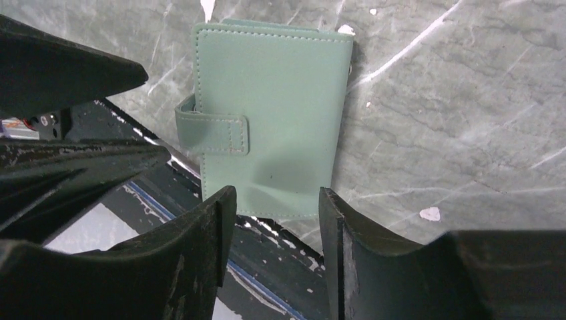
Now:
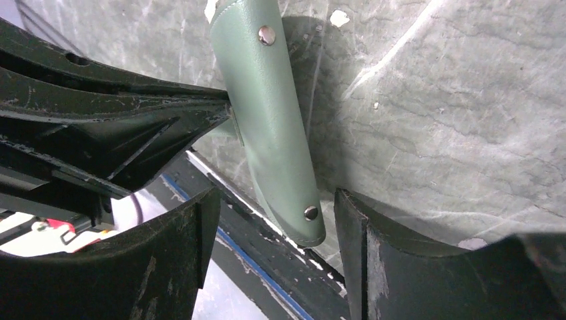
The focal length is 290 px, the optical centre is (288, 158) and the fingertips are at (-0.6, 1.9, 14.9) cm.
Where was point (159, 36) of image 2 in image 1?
[130, 14]
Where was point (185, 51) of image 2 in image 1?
[166, 34]
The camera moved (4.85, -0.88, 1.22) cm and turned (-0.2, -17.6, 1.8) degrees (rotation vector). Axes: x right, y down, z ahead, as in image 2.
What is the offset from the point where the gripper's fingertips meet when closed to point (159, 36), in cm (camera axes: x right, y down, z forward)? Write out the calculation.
Match in image 1: (130, 14)
Lens distortion: small
Without the rotation = (130, 14) rotated by (0.2, 17.6, -1.8) degrees = (228, 31)
Shift in x = 228 - 159 = 69 px
Pixels from centre = 228 - 288 = -60 px
Depth = (focal length · move right - pixels from centre · move ahead) / shift = (290 · 4.85 - (-60) · 1.22) / 69 = (1406.5 - (-73.2)) / 69 = 1479.7 / 69 = 21.4 cm
Right of the camera = (x - centre x) · depth / focal length = (159 - 288) · 21.4 / 290 = -9.5 cm
Down from the camera = (y - centre y) · depth / focal length = (36 - 158) · 21.4 / 290 = -9.0 cm
Offset = (right, down, depth) - fingertips = (-9.5, -9.0, 21.4) - (-0.6, 1.9, 14.9) = (-8.9, -10.9, 6.5) cm
Between the fingers? no
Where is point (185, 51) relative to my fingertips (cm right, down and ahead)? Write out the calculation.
Match in image 1: (166, 34)
Lens distortion: small
Without the rotation = (166, 34) rotated by (0.2, 17.6, -1.8) degrees = (258, 45)
Shift in x = 258 - 185 = 73 px
Pixels from centre = 258 - 288 = -30 px
Depth = (focal length · move right - pixels from centre · move ahead) / shift = (290 · 4.85 - (-30) · 1.22) / 73 = (1406.5 - (-36.6)) / 73 = 1443.1 / 73 = 19.8 cm
Right of the camera = (x - centre x) · depth / focal length = (185 - 288) · 19.8 / 290 = -7.0 cm
Down from the camera = (y - centre y) · depth / focal length = (51 - 158) · 19.8 / 290 = -7.3 cm
Offset = (right, down, depth) - fingertips = (-7.0, -7.3, 19.8) - (-0.6, 1.9, 14.9) = (-6.4, -9.2, 4.9) cm
Between the fingers? no
